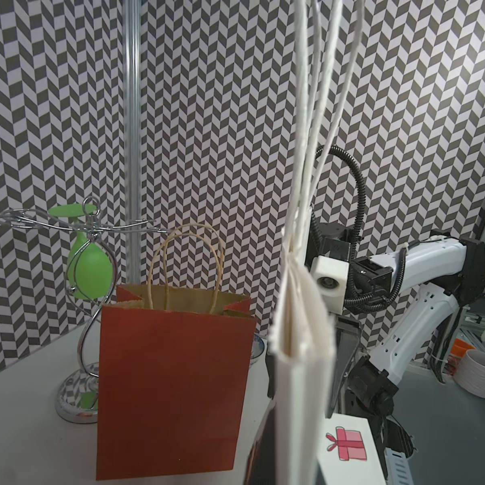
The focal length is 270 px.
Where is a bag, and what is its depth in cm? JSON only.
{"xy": [176, 352], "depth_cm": 37.9}
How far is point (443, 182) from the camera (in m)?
0.687
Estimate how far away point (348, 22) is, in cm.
63.4
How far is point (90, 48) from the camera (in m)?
0.601
